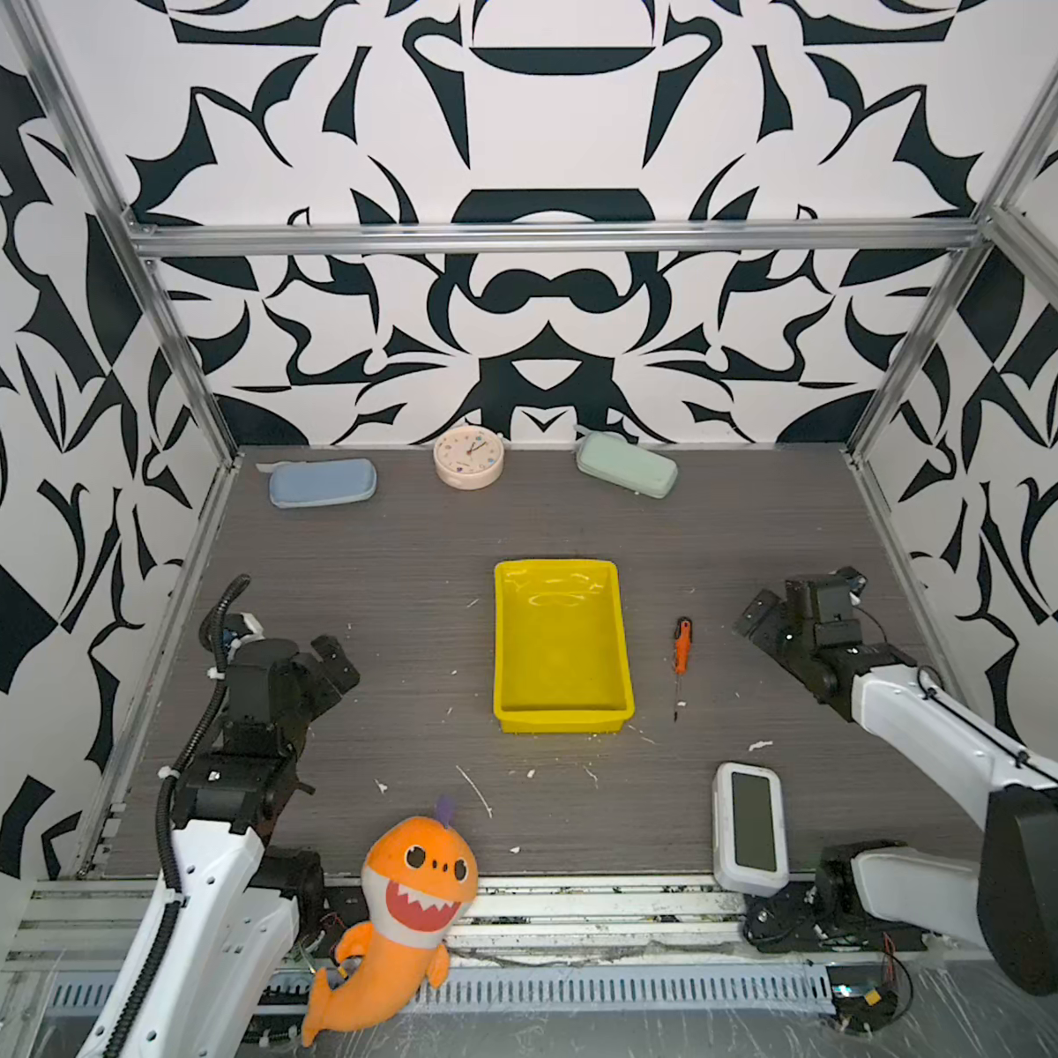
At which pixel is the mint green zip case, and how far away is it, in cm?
(637, 467), 118.3 cm
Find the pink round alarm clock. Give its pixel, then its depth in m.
(467, 458), 1.185 m
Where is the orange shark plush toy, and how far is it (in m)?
(419, 873), 0.707 m
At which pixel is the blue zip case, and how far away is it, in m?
(322, 480), 1.151 m
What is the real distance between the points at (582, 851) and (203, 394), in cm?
95.0
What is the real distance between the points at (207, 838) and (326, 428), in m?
0.854
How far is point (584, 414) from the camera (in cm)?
122.9
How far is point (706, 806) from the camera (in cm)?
83.4
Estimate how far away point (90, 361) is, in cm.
91.4
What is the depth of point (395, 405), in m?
1.211
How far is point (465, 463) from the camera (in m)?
1.178
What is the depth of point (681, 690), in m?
0.934
